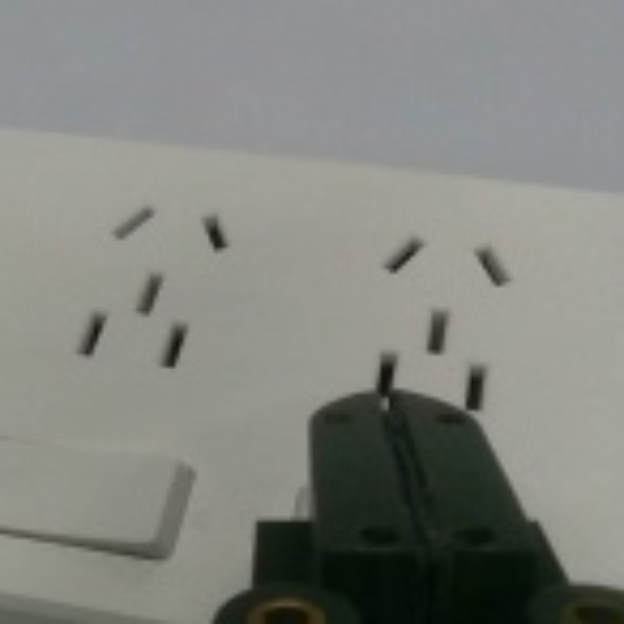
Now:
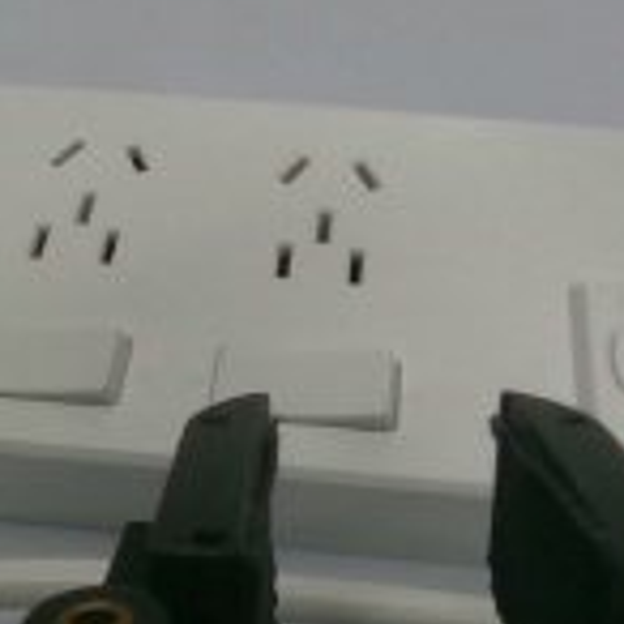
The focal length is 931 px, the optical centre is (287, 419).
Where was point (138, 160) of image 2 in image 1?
[216, 234]
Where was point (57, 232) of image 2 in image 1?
[114, 323]
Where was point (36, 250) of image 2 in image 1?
[87, 344]
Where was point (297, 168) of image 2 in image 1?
[406, 253]
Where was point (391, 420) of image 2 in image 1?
hidden
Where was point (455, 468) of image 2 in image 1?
out of view
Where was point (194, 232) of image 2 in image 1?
[278, 331]
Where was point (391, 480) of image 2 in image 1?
out of view
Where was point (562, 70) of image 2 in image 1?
out of view
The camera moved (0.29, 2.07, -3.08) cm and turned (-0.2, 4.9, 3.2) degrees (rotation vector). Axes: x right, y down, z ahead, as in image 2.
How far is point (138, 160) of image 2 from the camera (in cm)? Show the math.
Same point in image 1: (216, 234)
Lens distortion: small
With the camera's turn undone = (216, 234) rotated by (0.2, -4.9, -3.2) degrees = (125, 235)
Disparity in y = 235 - 160 = 75 px
Pixels from centre = 235 - 419 = -184 px
Depth = (focal length * move down - pixels from centre * move ahead) / disparity = (931 * 2.07 - (-184) * (-3.08)) / 75 = (1927.17 - 566.72) / 75 = 1360.45 / 75 = 18.1 cm
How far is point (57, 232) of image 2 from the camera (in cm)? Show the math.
Same point in image 1: (114, 323)
Lens distortion: small
With the camera's turn undone = (114, 323) rotated by (0.2, -4.9, -3.2) degrees = (25, 330)
Disparity in y = 330 - 232 = 98 px
Pixels from centre = 330 - 419 = -89 px
Depth = (focal length * move down - pixels from centre * move ahead) / disparity = (931 * 2.07 - (-89) * (-3.08)) / 98 = (1927.17 - 274.12) / 98 = 1653.05 / 98 = 16.9 cm
